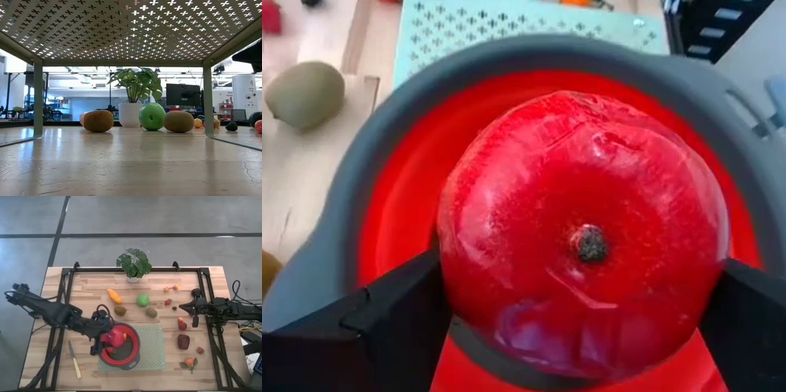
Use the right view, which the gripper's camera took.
In the gripper's camera frame: up or down to point at the red apple at (582,231)?
[A] down [B] up
=> [B]
